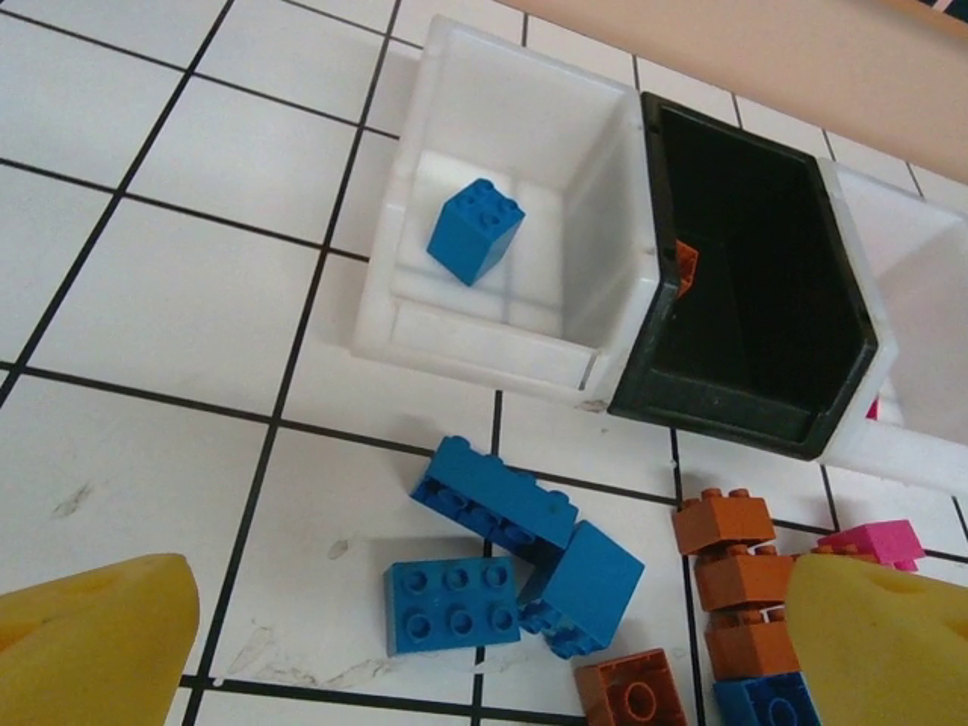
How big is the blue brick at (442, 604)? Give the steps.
Actual size ≈ 4.9 cm
Endpoints: (385, 609), (513, 598)
Size in the image = √((513 - 385)² + (609 - 598)²) = 128 px
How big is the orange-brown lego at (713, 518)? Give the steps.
Actual size ≈ 4.3 cm
Endpoints: (673, 525), (767, 511)
Size in the image = √((767 - 673)² + (525 - 511)²) = 95 px
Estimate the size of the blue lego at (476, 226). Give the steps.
Actual size ≈ 4.8 cm
Endpoints: (443, 265), (503, 195)
Size in the image = √((503 - 443)² + (265 - 195)²) = 92 px
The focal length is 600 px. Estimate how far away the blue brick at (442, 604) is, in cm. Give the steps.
Distance = focal length · actual size / size in the image = 600 · 4.9 / 128 = 23.0 cm
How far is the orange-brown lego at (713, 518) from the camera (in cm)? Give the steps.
Distance = focal length · actual size / size in the image = 600 · 4.3 / 95 = 27.2 cm
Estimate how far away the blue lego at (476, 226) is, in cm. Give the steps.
Distance = focal length · actual size / size in the image = 600 · 4.8 / 92 = 31.3 cm
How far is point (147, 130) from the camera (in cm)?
31.0
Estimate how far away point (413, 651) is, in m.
0.21
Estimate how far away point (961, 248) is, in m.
0.38
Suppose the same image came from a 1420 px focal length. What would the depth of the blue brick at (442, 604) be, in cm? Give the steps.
Distance = focal length · actual size / size in the image = 1420 · 4.9 / 128 = 54.4 cm
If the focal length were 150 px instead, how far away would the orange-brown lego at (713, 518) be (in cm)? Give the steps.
Distance = focal length · actual size / size in the image = 150 · 4.3 / 95 = 6.8 cm
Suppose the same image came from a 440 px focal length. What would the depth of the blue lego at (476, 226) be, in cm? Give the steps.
Distance = focal length · actual size / size in the image = 440 · 4.8 / 92 = 23.0 cm
